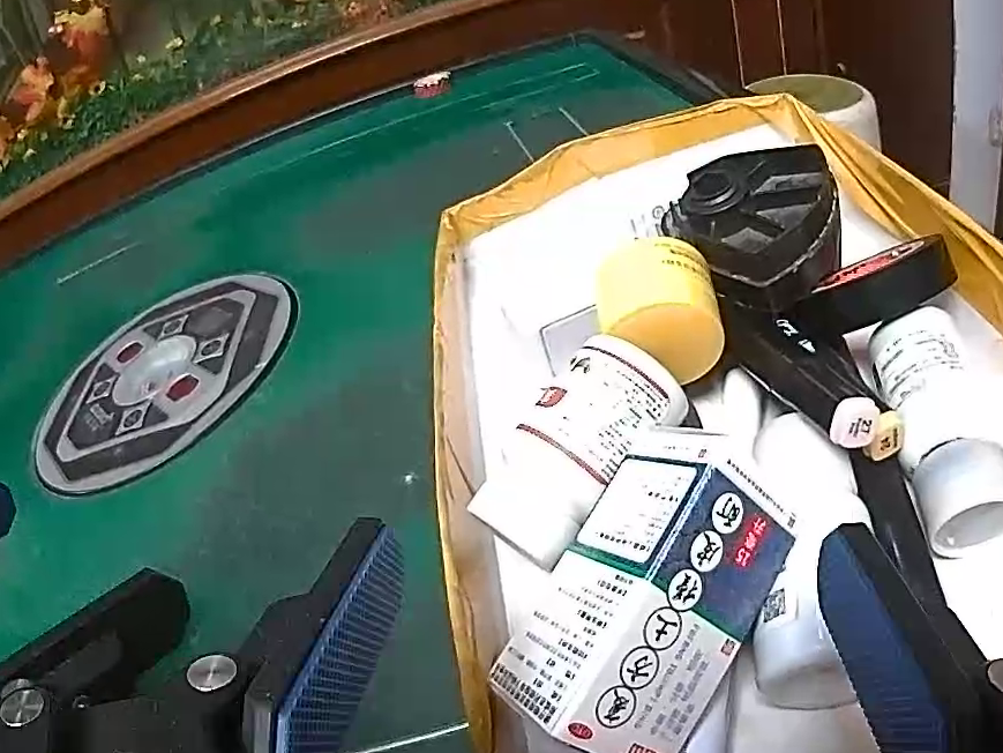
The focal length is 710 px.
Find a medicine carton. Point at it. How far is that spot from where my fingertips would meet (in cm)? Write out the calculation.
Where the fingertips would meet: pixel (611, 558), depth: about 12.9 cm
Medicine carton: pixel (658, 591), depth: about 14.4 cm
Ahead = object depth - fingertip depth = 14.4 - 12.9 = 1.5 cm
Right of the fingertips: about 1.0 cm
Down from the fingertips: about 1.2 cm
Total distance = sqrt(ahead^2 + right^2 + down^2) = sqrt(1.5^2 + 1.0^2 + 1.2^2) = 2.2 cm
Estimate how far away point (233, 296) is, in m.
0.413
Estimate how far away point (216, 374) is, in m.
0.343
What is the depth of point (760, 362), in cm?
21.6
